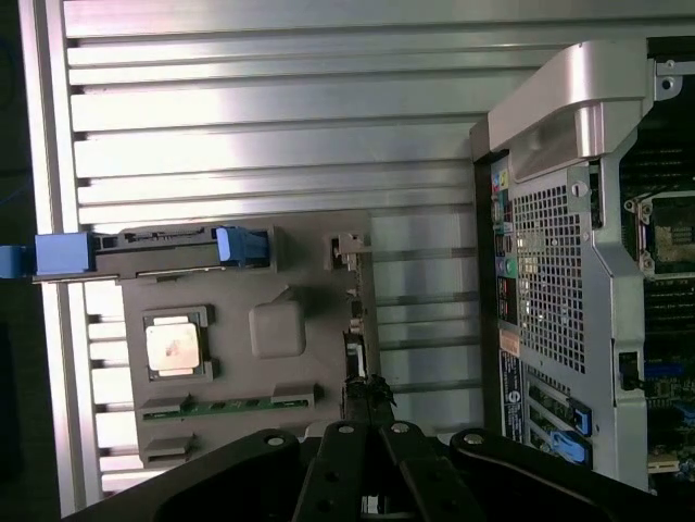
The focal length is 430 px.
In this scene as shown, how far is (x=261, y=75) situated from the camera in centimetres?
37.2

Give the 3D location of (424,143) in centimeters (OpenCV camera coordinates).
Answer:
(6.8, -10.8, 37.7)

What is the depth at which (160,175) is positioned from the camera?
376 millimetres

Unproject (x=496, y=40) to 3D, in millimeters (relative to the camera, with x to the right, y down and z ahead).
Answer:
(133, -199, 374)

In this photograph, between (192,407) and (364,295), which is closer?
(364,295)

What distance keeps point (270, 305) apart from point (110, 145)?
24.9 centimetres

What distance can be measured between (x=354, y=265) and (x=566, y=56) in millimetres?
172

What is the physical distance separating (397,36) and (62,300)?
0.376 meters

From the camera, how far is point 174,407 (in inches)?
13.68

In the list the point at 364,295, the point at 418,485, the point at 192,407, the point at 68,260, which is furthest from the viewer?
the point at 192,407

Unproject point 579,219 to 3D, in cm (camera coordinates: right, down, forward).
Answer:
(13.3, -2.7, 24.2)

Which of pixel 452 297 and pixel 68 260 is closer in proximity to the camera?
pixel 68 260

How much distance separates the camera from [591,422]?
0.239m

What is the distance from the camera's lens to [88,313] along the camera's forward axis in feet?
1.230

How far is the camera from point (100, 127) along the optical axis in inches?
14.64

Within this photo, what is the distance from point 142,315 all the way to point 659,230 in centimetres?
44.8

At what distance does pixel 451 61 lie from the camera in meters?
0.374

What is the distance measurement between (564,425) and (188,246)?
0.267m

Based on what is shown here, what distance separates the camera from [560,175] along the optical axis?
0.836 feet

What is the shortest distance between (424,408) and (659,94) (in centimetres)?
28.9

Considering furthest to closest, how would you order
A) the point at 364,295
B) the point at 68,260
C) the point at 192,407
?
the point at 192,407 → the point at 364,295 → the point at 68,260

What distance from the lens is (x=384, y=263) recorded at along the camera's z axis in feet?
1.251
